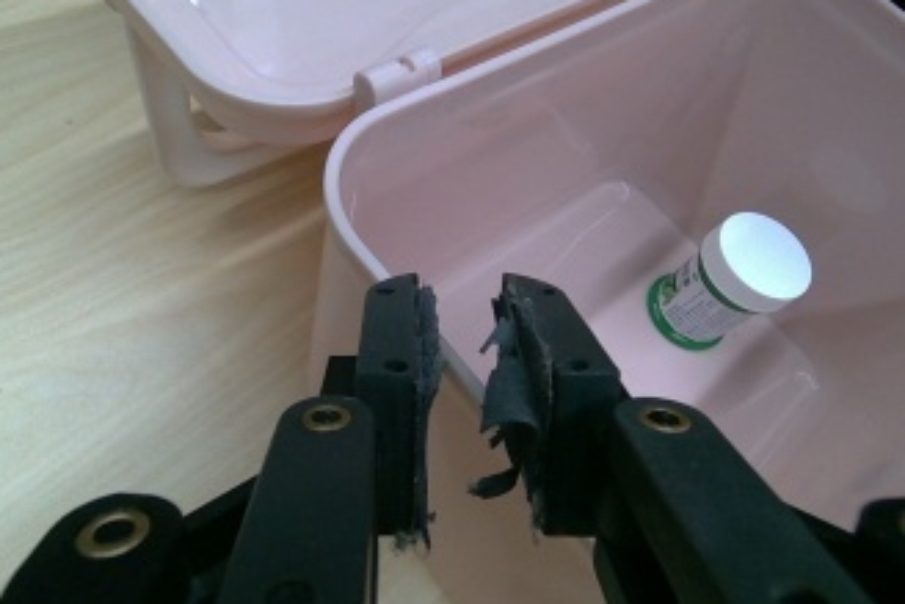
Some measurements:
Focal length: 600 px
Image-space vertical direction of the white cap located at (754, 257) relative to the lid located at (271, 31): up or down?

down

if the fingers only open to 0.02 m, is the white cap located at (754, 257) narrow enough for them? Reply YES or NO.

NO

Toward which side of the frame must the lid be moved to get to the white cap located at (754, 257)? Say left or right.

right

